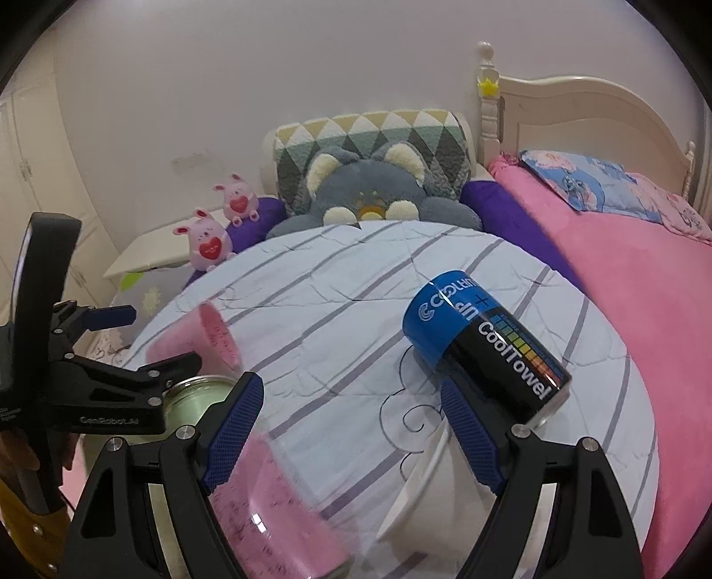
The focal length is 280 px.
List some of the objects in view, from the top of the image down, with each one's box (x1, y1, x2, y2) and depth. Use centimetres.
- geometric patterned cushion: [273, 109, 471, 215], 74.8 cm
- gray plush toy: [267, 142, 481, 237], 74.2 cm
- pink pig toy: [213, 174, 259, 227], 73.1 cm
- pink pig toy: [173, 208, 235, 272], 56.1 cm
- blue and black canister: [403, 270, 571, 428], 15.2 cm
- pink cup: [146, 302, 240, 375], 18.0 cm
- green can: [83, 375, 237, 471], 12.2 cm
- white paper cup: [377, 420, 496, 561], 8.1 cm

